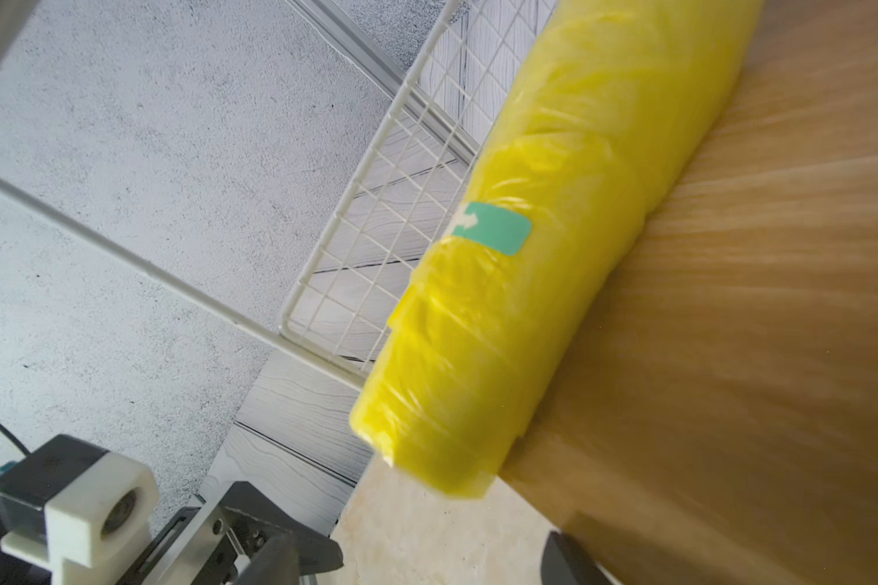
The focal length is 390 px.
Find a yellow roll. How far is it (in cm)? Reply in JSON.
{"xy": [619, 94], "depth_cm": 9.6}
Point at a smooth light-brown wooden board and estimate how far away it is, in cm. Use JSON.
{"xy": [755, 443], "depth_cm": 7.3}
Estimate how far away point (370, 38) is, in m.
0.544
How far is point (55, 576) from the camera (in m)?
0.157
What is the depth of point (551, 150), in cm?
9.7
